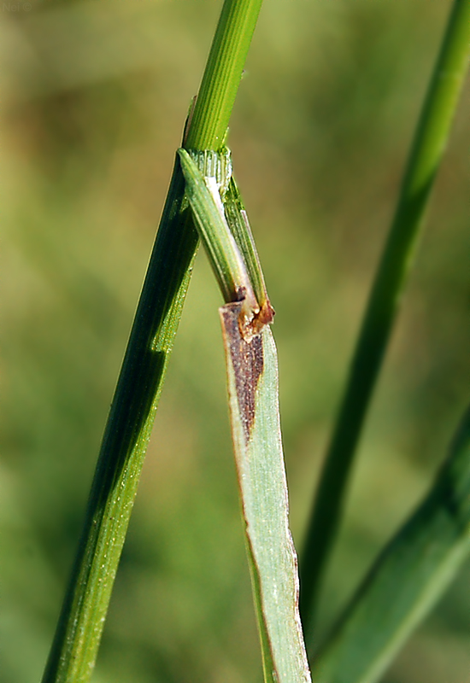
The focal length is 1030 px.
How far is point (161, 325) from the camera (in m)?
0.067
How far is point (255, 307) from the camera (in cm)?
6.3
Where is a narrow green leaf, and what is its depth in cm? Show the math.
Location: (251, 423)
Edge pixels: (213, 158), (290, 679)
Span in pixels = √((290 − 213)² + (679 − 158)²) = 527 px
Actual span ≈ 3.2 cm
Depth = focal length × actual span / span in pixels = 1030 × 3.2 / 527 = 6.3 cm
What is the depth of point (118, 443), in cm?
6.8
